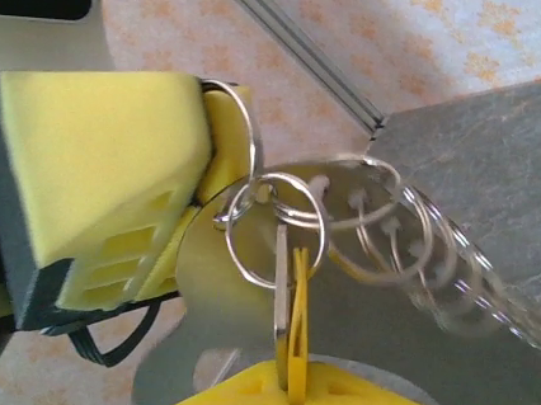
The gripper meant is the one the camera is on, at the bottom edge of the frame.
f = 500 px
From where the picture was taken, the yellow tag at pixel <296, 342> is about 0.08 m away.
